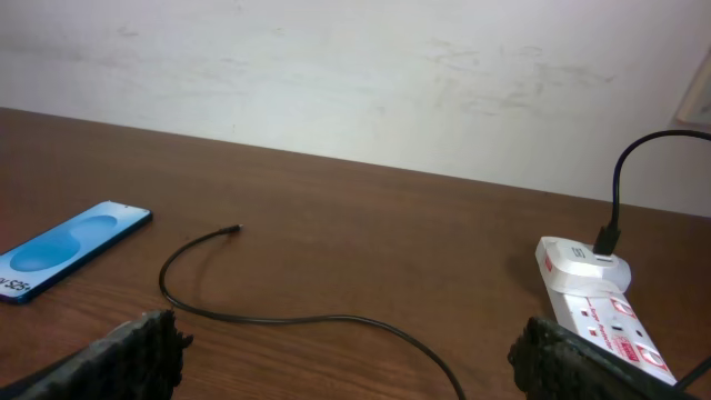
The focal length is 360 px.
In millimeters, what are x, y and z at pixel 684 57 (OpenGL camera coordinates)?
(448, 191, -482)

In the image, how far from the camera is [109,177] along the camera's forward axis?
524 millimetres

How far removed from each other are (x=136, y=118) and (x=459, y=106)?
603mm

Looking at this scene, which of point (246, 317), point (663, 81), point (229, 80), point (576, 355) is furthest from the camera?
point (229, 80)

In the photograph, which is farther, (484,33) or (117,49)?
(117,49)

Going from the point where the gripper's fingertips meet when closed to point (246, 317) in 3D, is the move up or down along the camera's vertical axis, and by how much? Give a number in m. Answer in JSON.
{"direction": "down", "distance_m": 0.069}

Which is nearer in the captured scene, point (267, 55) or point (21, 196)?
point (21, 196)

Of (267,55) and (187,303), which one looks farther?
(267,55)

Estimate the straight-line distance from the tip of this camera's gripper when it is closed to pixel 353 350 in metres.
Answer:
0.219

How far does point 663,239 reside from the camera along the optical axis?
49.6 centimetres

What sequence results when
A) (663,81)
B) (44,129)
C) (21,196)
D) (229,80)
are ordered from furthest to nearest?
(44,129) > (229,80) > (663,81) > (21,196)

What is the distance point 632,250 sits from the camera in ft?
1.518

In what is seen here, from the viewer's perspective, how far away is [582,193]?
589mm

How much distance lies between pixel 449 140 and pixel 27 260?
557 millimetres

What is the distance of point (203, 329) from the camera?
301 millimetres

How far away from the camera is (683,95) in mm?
501

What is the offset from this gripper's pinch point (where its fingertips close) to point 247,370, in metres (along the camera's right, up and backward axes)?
(-0.079, -0.095, -0.176)

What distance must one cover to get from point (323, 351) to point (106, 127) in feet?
2.198

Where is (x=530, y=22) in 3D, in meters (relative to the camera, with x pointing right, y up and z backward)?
(0.249, 0.246, -0.499)

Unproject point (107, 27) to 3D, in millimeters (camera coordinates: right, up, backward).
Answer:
(-429, 301, -625)

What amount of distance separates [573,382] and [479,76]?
53.9cm

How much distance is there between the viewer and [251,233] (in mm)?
426

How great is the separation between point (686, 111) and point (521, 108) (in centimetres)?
21.9

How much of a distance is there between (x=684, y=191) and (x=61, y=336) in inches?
31.72

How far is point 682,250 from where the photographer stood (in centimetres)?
47.3

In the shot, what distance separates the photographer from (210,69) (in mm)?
622

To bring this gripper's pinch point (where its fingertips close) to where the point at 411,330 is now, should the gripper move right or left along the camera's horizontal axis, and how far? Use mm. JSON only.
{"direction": "right", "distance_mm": 53}
